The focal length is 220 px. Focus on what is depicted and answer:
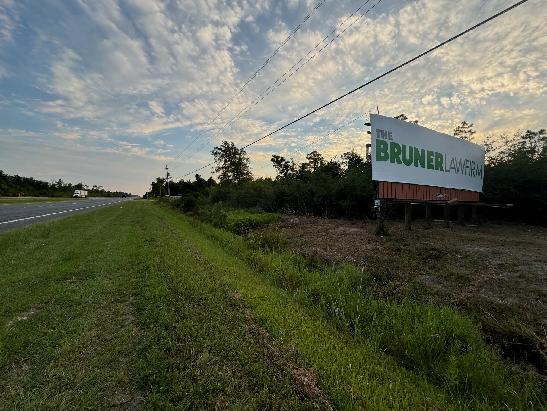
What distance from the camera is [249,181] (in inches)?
1064

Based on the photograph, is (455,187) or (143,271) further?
(455,187)

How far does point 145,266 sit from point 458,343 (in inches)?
194

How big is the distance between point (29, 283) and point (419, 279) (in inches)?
250

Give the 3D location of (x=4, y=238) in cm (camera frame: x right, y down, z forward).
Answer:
(-689, 85, 555)

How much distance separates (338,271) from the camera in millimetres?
4398

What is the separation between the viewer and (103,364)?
1800mm

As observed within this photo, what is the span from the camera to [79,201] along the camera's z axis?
1330 inches

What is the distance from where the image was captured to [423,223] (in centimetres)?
1030

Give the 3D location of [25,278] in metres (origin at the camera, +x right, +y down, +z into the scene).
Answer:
(-3.94, 1.15, 3.44)

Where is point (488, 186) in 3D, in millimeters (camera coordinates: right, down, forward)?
(12284, -1110, 12383)

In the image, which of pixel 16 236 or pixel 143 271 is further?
pixel 16 236

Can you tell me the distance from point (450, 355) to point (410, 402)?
35.0 inches

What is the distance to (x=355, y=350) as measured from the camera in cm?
227

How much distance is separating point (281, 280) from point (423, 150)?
8495 mm

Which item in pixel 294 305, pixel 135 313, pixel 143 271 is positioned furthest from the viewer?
pixel 143 271

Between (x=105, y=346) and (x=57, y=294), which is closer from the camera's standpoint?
(x=105, y=346)

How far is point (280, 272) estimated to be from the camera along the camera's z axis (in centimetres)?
493

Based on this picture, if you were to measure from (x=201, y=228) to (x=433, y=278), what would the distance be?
9.99m

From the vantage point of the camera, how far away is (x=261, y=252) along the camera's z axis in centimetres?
681

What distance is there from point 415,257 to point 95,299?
235 inches

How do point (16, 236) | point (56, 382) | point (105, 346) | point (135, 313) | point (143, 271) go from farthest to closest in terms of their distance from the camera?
1. point (16, 236)
2. point (143, 271)
3. point (135, 313)
4. point (105, 346)
5. point (56, 382)

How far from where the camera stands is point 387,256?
514cm
